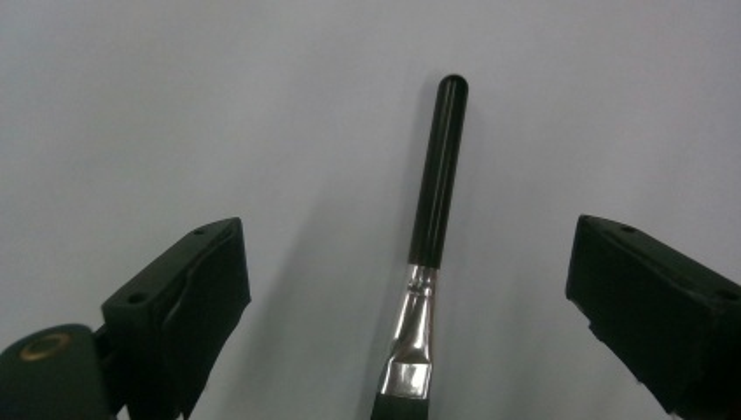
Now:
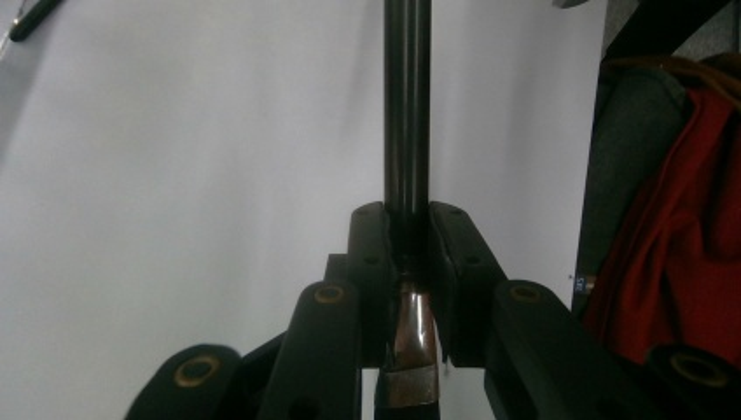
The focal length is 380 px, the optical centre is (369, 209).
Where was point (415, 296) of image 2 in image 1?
moved
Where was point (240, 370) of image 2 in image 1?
on the gripper
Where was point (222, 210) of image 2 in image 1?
out of view
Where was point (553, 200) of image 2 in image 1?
out of view
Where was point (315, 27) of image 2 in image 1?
out of view
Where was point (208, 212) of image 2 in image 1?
out of view
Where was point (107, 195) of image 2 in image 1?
out of view
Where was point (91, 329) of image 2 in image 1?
[265, 30]
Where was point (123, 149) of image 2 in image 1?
out of view
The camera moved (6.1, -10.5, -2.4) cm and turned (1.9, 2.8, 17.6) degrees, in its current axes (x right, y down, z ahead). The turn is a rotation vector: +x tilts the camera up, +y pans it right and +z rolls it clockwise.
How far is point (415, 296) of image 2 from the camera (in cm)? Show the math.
Match in image 1: it moved, so can't triangulate
Depth ≈ 8.8 cm
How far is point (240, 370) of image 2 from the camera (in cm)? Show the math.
Match in image 1: it moves with the camera, so can't triangulate
Depth ≈ 5.8 cm
